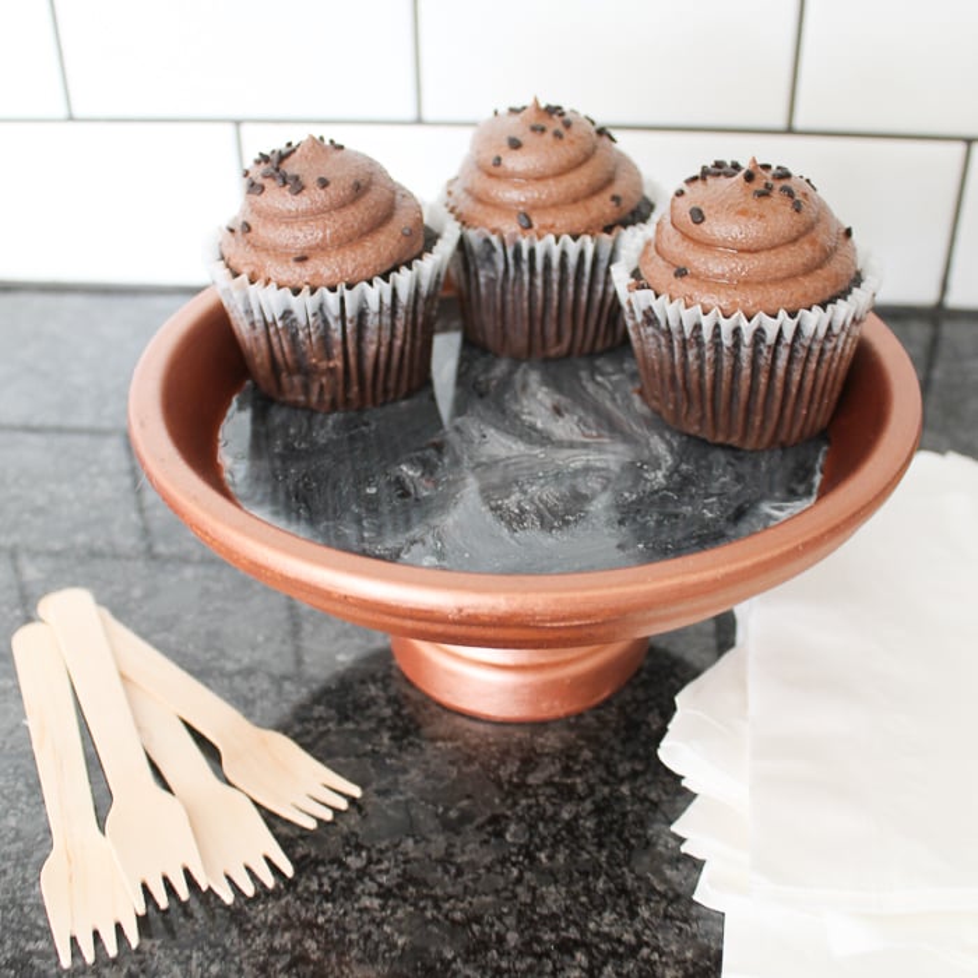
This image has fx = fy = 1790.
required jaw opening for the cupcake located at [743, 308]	2.6 in
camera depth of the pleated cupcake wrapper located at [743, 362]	18.9 in
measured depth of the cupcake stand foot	18.7 in
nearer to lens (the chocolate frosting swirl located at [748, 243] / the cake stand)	The cake stand
